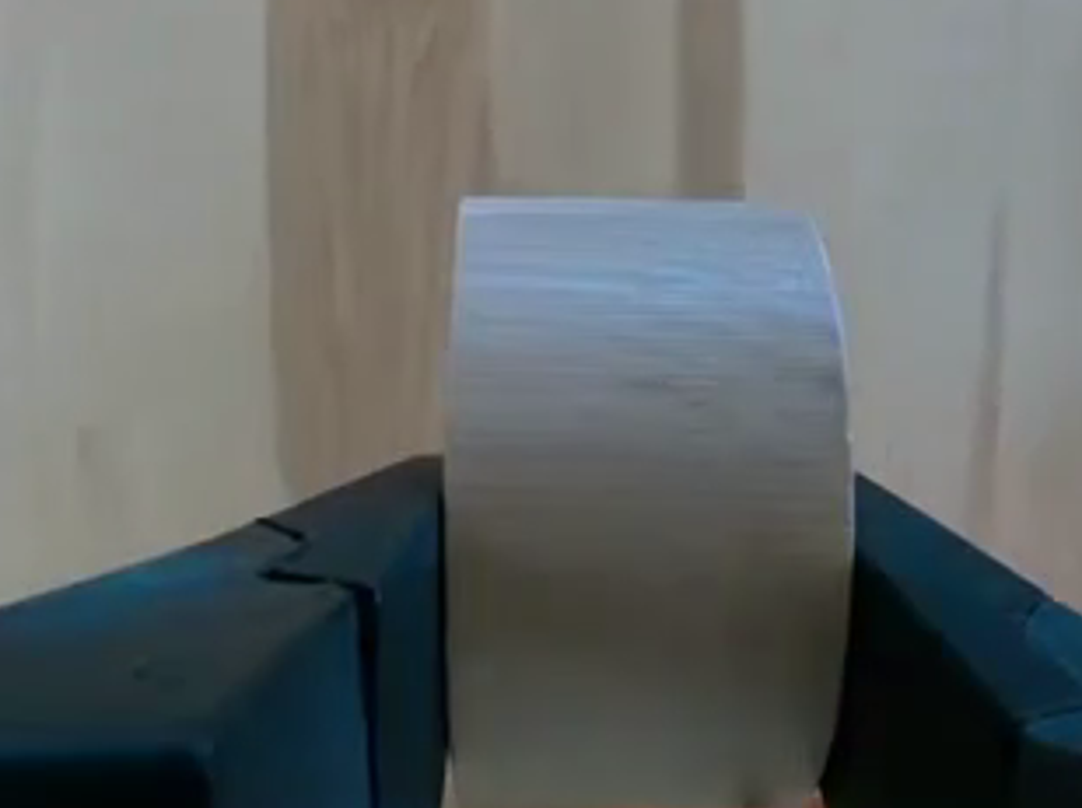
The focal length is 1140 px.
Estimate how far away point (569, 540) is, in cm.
8.5
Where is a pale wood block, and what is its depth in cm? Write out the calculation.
Location: (642, 501)
Endpoints: (446, 505), (852, 505)
Size in the image = 852 − 446 = 406 px
Real size ≈ 3.0 cm
Distance = focal length × real size ÷ size in the image = 1140 × 3.0 ÷ 406 = 8.4 cm
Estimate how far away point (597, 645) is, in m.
0.086
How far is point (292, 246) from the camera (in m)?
0.237
